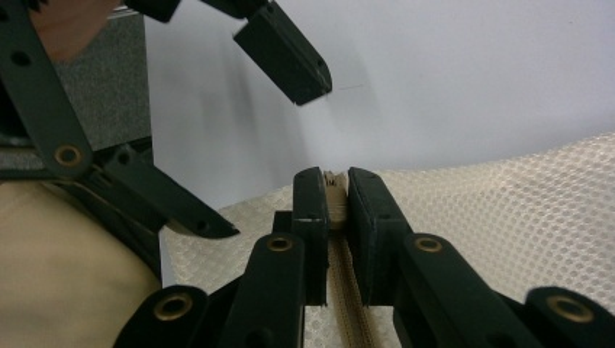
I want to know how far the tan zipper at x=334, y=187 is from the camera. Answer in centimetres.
I'd estimate 9.5 cm.
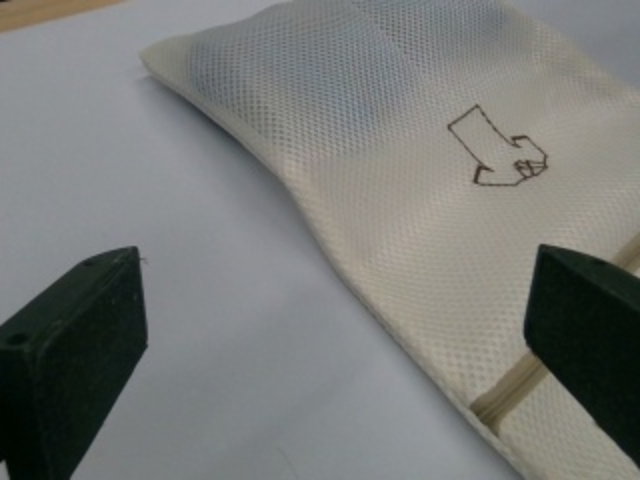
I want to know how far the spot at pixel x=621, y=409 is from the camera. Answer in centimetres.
I'd estimate 7.7 cm.
